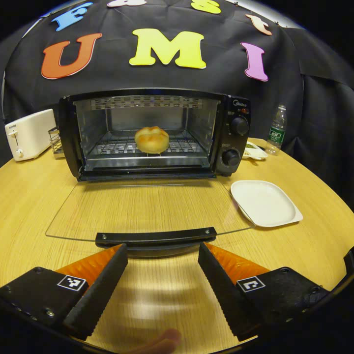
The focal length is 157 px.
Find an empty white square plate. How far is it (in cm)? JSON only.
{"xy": [265, 203], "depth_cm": 24.4}
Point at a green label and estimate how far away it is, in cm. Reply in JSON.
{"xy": [276, 129], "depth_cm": 39.8}
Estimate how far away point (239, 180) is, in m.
0.311
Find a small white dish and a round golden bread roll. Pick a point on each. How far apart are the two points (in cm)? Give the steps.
Small white dish: at (254, 150), depth ≈ 42.2 cm
Round golden bread roll: at (152, 140), depth ≈ 27.5 cm
Difference across the image ≈ 29.9 cm
Depth difference = 42.2 - 27.5 = 14.7 cm
Total distance = sqrt(difference across the image^2 + depth difference^2) = sqrt(29.9^2 + 14.7^2) = 33.3 cm
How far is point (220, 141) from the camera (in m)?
0.252
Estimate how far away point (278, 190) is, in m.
0.262
